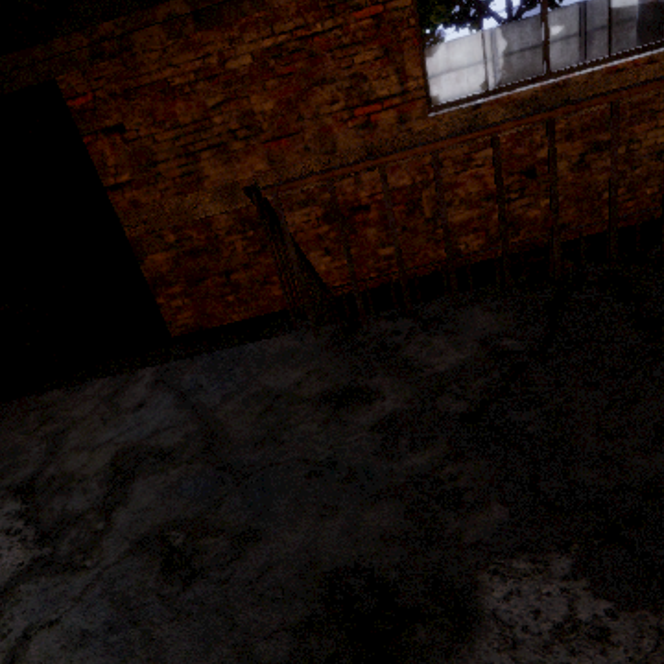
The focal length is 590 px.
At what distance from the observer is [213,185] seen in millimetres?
6862

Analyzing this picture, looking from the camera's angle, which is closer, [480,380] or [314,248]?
[480,380]

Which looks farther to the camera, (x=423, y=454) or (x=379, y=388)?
(x=379, y=388)

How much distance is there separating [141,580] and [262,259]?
222 inches

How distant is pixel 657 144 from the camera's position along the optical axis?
22.4 feet

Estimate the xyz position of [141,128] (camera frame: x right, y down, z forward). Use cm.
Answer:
(-209, -219, 655)

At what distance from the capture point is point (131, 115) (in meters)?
6.48

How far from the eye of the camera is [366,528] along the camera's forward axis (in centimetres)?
191

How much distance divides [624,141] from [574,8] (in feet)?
56.2

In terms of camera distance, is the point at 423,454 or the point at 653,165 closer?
the point at 423,454

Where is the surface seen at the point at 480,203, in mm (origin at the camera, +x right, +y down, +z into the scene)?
(1710, -1458, 7072)

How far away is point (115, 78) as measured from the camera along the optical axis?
6.31 meters

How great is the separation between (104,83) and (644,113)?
576 cm

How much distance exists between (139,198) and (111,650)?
596 centimetres

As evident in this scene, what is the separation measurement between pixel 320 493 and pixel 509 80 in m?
22.6

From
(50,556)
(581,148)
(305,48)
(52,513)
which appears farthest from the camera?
(581,148)

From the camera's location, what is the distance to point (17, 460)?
9.22 ft

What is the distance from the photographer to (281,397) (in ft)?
8.93

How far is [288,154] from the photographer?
6.73 m

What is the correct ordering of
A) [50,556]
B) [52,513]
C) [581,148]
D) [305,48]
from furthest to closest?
[581,148]
[305,48]
[52,513]
[50,556]

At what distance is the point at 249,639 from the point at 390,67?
5995 mm

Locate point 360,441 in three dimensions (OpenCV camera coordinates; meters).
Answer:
(0.11, 0.44, 2.31)

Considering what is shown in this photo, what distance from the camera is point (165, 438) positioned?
2665mm
